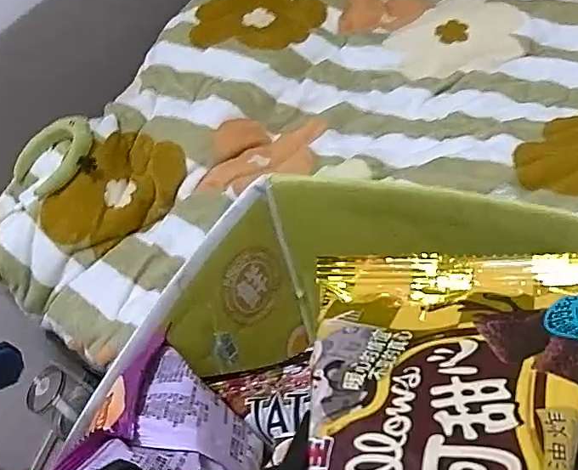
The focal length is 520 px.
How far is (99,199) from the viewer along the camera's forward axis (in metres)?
0.90

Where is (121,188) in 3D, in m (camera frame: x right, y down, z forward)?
(-0.311, -0.089, 0.923)

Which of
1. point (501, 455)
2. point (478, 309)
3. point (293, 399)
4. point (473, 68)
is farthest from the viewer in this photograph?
point (473, 68)

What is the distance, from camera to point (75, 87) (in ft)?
3.72

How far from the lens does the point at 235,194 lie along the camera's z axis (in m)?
0.85

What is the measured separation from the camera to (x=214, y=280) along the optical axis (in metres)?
0.30

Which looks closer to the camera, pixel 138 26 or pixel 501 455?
pixel 501 455

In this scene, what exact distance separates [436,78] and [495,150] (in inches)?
10.07

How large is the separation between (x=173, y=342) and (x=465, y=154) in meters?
0.57

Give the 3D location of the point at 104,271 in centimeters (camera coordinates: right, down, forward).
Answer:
(-31.8, 5.3, 85.5)

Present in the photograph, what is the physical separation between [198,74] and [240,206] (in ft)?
2.72

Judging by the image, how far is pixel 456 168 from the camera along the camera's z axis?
2.313ft

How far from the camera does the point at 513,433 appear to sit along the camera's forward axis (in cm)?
7.7

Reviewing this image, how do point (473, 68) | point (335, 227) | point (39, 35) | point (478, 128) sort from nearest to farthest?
1. point (335, 227)
2. point (478, 128)
3. point (473, 68)
4. point (39, 35)

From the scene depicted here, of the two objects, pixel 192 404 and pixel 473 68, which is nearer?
pixel 192 404

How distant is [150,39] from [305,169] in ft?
2.24

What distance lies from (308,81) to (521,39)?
42.2cm

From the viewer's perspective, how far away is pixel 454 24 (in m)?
0.95

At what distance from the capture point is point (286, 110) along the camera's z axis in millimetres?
986

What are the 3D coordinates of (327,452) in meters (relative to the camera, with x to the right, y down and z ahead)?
(0.006, 0.039, 0.088)

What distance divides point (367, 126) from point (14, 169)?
72.5 centimetres

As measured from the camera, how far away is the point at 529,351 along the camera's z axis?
0.09m

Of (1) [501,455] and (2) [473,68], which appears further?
(2) [473,68]
